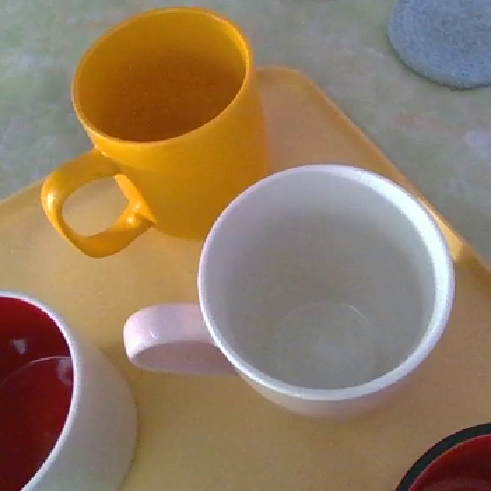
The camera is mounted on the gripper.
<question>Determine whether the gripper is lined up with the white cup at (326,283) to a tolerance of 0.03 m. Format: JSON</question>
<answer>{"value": false}</answer>
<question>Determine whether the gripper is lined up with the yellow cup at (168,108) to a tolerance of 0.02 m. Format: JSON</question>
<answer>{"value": false}</answer>
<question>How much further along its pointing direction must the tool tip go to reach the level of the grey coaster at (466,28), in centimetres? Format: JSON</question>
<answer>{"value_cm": 30.0}</answer>
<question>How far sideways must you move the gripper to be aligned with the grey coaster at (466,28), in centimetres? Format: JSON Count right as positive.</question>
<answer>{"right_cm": 14.6}</answer>
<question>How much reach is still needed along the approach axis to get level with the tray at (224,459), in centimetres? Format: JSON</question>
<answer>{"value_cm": 10.2}</answer>
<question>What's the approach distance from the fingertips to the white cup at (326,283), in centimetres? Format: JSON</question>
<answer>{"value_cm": 14.3}</answer>
